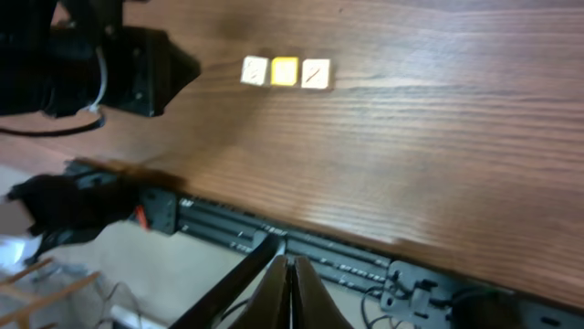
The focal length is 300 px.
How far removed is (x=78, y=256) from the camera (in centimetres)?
180.9

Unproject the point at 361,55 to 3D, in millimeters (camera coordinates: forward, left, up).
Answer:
(342, -84, 125)

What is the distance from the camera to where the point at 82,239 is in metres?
0.374

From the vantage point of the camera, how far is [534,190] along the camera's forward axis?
0.301 m

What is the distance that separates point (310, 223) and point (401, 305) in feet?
0.470

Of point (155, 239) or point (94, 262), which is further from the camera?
point (94, 262)

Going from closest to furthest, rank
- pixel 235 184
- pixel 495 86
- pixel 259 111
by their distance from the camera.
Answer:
1. pixel 495 86
2. pixel 259 111
3. pixel 235 184

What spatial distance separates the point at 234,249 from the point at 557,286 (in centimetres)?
37.4

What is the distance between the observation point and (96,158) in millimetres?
518

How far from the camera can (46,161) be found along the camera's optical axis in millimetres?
568

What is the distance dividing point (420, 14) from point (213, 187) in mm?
343

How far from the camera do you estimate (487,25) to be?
296 mm

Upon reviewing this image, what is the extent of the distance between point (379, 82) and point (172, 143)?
0.311m

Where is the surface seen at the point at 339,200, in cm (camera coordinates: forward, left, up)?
(37.5, -6.4, -4.7)

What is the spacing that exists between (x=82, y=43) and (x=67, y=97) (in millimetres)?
37

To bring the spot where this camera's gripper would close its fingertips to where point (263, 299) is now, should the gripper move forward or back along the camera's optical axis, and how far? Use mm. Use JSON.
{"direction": "back", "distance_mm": 30}

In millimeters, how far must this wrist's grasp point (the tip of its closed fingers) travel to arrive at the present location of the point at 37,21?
169

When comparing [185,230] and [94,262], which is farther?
[94,262]

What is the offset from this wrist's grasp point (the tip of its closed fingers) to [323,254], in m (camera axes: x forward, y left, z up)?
(0.279, -0.043, -0.080)

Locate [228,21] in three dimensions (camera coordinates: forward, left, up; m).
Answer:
(0.394, 0.081, 0.189)

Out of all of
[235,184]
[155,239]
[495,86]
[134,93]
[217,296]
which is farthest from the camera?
[155,239]

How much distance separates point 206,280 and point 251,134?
1294mm

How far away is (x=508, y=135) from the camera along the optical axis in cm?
30.2

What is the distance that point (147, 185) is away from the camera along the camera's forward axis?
0.452 metres

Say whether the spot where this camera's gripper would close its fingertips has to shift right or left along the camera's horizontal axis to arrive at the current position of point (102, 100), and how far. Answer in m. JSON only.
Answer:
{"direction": "left", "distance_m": 0.137}

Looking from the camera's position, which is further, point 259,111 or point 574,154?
point 259,111

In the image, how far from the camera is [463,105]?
0.313m
